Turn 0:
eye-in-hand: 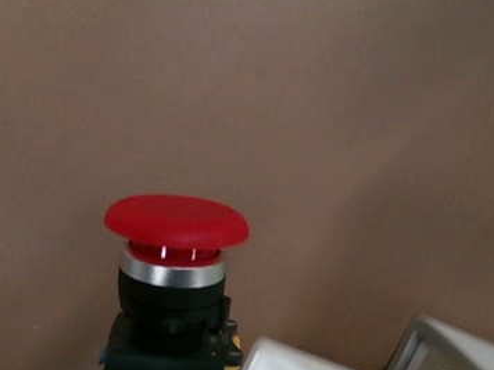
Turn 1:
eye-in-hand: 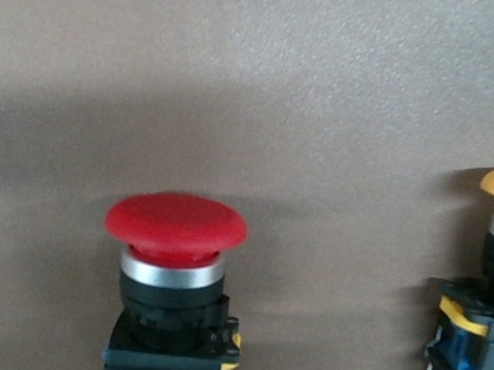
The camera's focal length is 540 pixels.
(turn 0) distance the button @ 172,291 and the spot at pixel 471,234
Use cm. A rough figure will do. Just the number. 34
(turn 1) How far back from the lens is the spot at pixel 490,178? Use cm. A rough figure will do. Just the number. 15
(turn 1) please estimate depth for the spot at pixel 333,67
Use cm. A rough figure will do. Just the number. 16
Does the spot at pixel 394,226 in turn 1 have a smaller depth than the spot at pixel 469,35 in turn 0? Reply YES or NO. YES
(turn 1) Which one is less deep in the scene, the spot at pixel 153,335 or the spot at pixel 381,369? spot at pixel 153,335
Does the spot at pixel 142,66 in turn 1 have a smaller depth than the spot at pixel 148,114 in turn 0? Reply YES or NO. YES
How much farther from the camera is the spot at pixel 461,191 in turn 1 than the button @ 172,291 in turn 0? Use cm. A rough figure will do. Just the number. 3
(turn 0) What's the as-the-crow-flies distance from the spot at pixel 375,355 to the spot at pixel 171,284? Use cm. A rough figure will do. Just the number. 33
